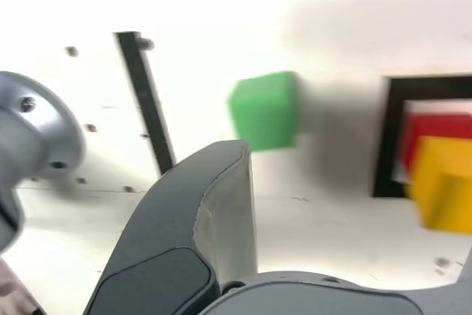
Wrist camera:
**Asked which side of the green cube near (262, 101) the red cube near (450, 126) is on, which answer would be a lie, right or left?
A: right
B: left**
B

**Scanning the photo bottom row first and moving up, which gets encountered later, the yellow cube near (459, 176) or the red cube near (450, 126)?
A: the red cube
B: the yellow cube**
A

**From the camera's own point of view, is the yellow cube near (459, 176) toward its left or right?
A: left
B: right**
B

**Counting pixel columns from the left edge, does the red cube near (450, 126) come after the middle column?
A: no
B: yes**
B

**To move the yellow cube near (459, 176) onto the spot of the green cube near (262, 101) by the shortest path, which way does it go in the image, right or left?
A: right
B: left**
B

